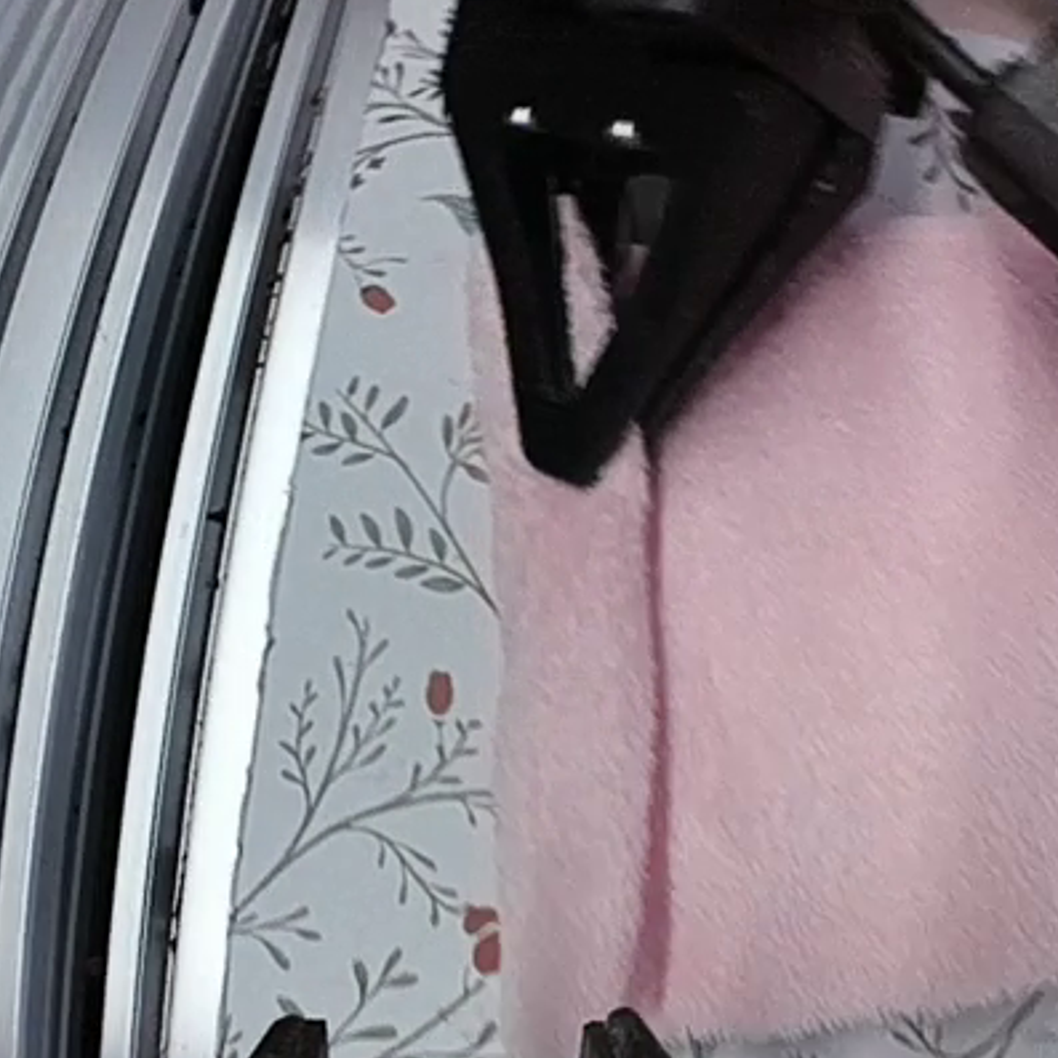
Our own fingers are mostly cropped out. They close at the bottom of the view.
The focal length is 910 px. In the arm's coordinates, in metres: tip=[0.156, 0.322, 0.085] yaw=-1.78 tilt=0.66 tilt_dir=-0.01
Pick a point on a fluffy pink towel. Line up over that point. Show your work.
Fluffy pink towel: pixel (896, 718)
Spot straight below the gripper: (505, 948)
Offset right in the image ~ 0.072 m
Offset up in the image ~ 0.037 m
Image right, in the arm's axes = (cos(yaw), sin(yaw)) = (cos(-1.78), sin(-1.78)) = (-0.208, -0.978)
Image up, in the arm's axes = (-sin(yaw), cos(yaw)) = (0.978, -0.208)
Move = offset right * image right + offset up * image up = 0.072 * (-0.208, -0.978) + 0.037 * (0.978, -0.208) = (0.021, -0.078) m
New position = tip + move = (0.156, 0.322) + (0.021, -0.078) = (0.177, 0.244) m
Distance to move = sqrt(0.021**2 + (-0.078)**2) = 0.081 m
Lined up already (within 0.02 m)? 0.081 >= 0.02, so no
